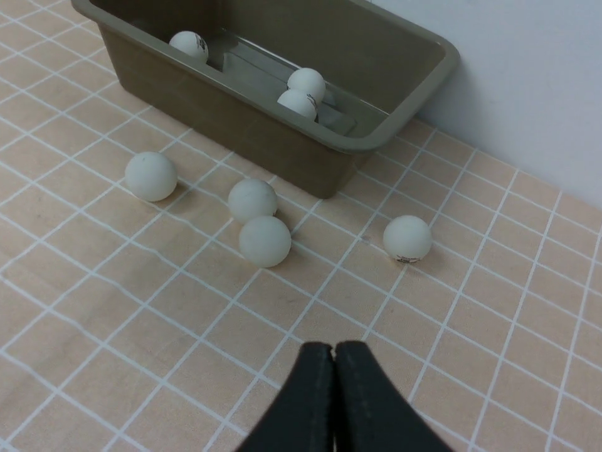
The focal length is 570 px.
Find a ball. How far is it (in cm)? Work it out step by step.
Pixel: (151, 174)
Edges: (125, 177), (177, 177)
Span in the image = 177 - 125 = 52 px
Real span: about 3.9 cm
Distance from the camera = focal length * real span / span in the image = 570 * 3.9 / 52 = 42.8 cm
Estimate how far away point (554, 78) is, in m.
0.538
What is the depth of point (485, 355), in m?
0.432
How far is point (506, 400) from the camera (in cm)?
40.9
